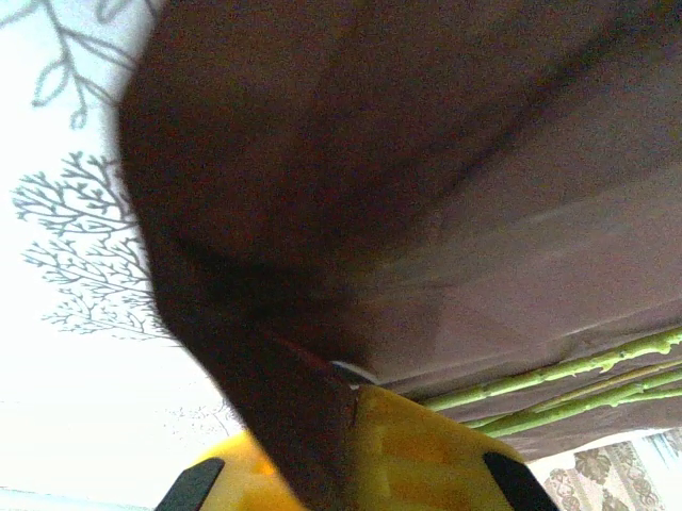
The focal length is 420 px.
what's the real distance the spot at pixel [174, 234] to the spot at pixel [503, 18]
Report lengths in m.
The distance is about 0.051 meters.
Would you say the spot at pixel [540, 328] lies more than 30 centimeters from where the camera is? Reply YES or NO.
NO
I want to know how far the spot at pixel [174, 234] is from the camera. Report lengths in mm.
Its depth is about 61 millimeters.
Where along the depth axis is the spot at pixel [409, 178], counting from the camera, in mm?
62 millimeters or so.
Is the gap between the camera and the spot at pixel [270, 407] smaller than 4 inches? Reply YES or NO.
YES
